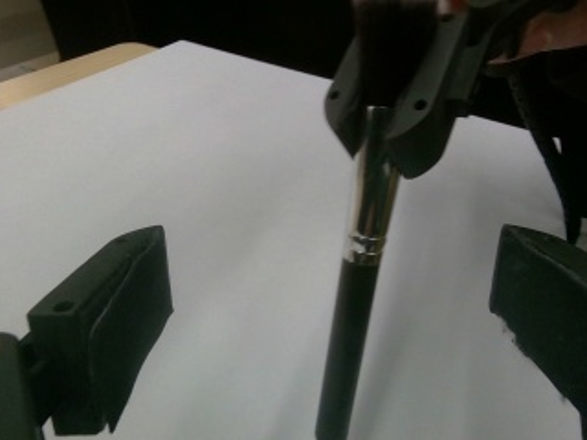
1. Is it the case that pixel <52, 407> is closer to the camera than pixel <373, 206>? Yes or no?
Yes.
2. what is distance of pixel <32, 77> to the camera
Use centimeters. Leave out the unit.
47.2
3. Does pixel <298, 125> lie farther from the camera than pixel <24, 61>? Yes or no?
No.
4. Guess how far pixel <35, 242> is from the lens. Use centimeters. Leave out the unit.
24.7
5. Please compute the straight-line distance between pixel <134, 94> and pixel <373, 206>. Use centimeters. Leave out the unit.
38.0
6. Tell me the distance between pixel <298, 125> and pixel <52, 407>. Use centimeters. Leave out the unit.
36.1
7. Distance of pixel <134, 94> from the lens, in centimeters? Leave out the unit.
41.9
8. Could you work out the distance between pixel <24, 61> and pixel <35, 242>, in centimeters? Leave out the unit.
163.3
